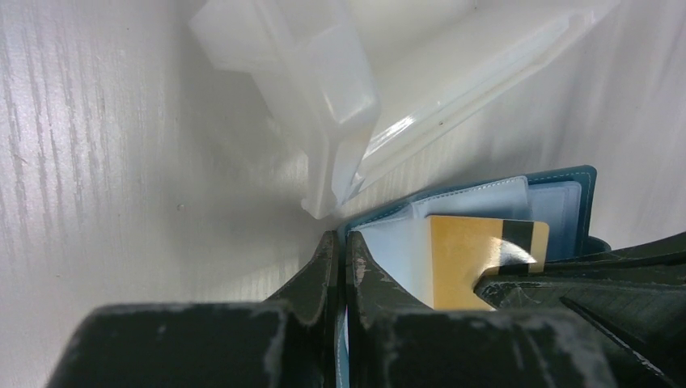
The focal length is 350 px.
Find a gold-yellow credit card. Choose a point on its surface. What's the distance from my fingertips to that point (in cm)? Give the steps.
Where the fingertips would meet: pixel (343, 238), depth ≈ 14.9 cm
Gold-yellow credit card: pixel (493, 246), depth ≈ 16.5 cm
Forward = object depth − fingertip depth = 16.5 − 14.9 = 1.6 cm
Right of the fingertips ≈ 7.1 cm
Down from the fingertips ≈ 0.6 cm
Total distance = √(forward² + right² + down²) = √(1.6² + 7.1² + 0.6²) = 7.3 cm
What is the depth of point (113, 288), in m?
0.12
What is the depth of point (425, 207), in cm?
16.6
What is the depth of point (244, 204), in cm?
13.0
